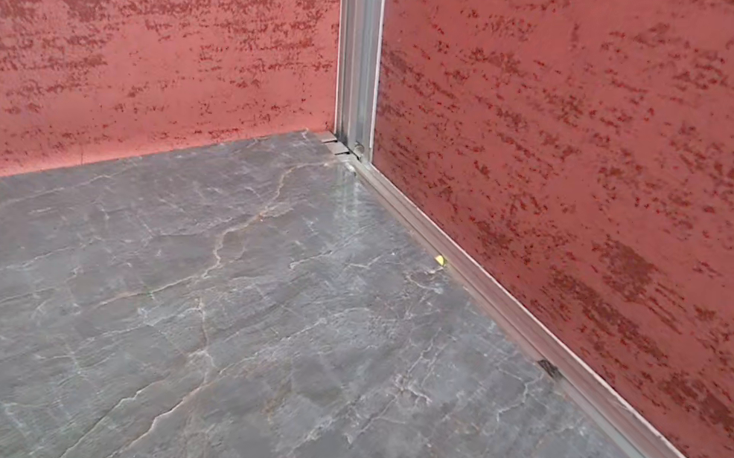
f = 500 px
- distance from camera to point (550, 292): 0.379 m
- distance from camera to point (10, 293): 0.300 m
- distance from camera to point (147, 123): 0.480 m
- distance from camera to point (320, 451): 0.233 m
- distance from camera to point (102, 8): 0.420 m
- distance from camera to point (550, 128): 0.357 m
